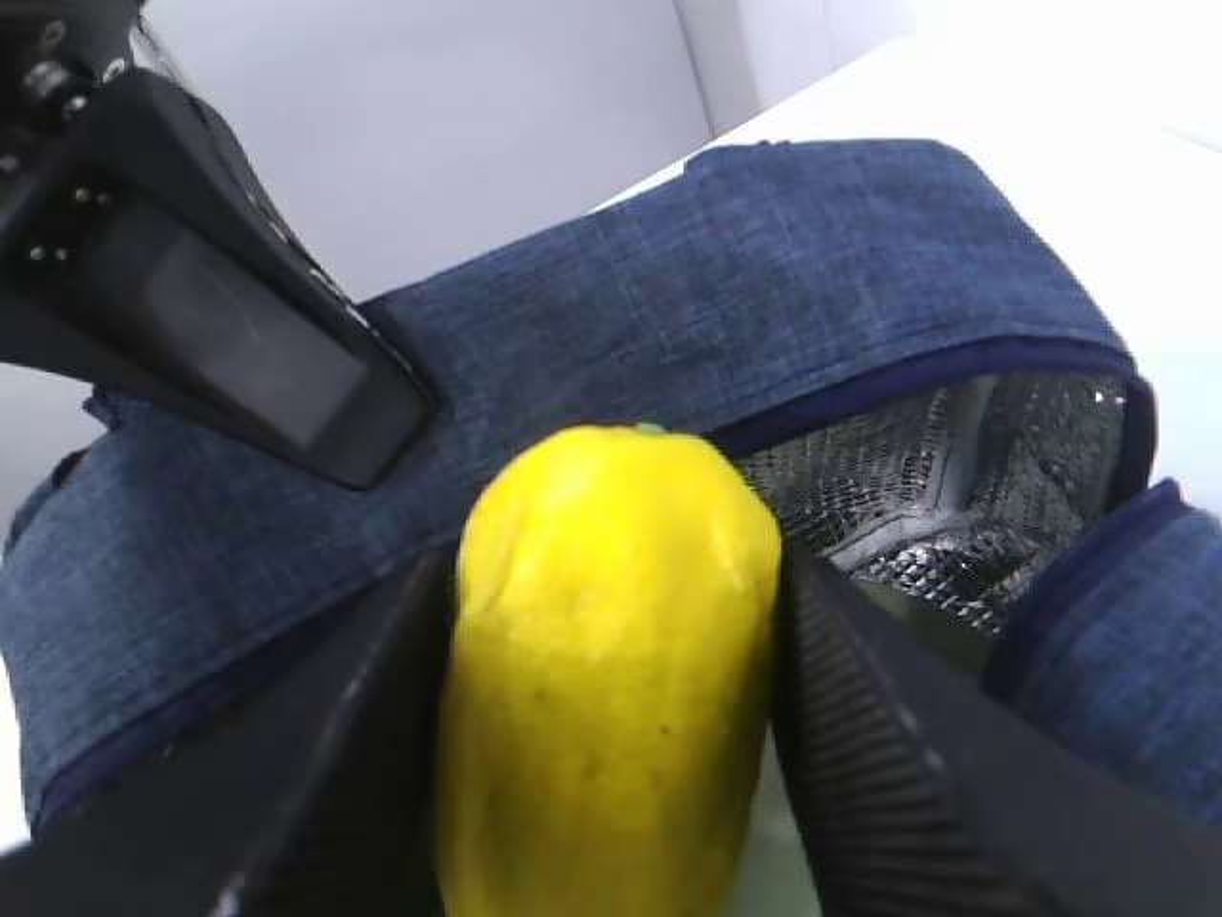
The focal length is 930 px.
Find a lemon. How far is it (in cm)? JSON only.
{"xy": [604, 705], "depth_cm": 9.6}
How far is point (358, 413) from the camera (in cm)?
16.6
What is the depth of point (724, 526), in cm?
10.6
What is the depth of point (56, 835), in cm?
6.5
